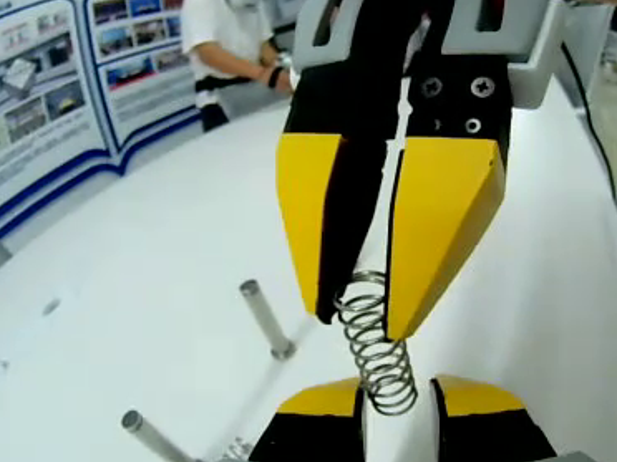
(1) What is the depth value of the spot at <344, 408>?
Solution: 8.6 cm.
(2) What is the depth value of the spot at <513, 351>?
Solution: 16.6 cm.
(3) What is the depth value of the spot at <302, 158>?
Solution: 8.8 cm.
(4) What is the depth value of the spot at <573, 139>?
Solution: 38.4 cm.
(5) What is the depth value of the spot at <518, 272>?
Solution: 21.7 cm.
